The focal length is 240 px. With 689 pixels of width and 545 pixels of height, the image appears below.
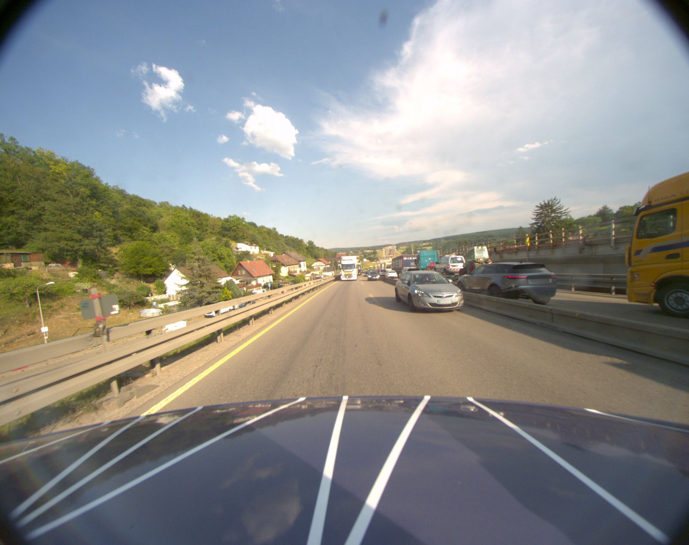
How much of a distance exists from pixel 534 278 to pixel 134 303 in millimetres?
55210

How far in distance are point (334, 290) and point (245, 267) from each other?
5503 centimetres

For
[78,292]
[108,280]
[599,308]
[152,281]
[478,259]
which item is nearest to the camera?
[599,308]

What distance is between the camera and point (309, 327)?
756cm

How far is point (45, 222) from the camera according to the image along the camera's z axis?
47.4 meters

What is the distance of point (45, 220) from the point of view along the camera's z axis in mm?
49198

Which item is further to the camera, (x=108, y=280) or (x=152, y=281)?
(x=152, y=281)

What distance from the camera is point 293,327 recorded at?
7.57 m

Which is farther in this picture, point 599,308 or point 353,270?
point 353,270

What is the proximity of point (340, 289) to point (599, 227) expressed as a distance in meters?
18.8

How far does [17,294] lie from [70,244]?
11.4m

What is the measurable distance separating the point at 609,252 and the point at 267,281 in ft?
226

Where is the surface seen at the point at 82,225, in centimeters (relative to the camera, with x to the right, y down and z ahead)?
(-4634, -871, 4260)

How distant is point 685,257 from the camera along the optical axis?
614 centimetres

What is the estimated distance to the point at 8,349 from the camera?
2489cm

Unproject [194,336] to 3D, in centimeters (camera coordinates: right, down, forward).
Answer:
(-284, 115, 456)

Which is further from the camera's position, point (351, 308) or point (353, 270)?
point (353, 270)

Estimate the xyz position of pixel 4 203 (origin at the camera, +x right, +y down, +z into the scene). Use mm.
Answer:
(-61321, -12875, 43402)

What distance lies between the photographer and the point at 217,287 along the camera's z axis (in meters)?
43.7

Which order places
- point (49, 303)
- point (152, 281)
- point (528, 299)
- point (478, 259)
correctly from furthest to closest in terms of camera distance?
point (152, 281), point (49, 303), point (478, 259), point (528, 299)

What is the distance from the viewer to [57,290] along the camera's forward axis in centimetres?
3625

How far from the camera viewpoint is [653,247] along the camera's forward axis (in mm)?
6778

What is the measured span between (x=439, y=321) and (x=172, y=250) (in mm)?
76603
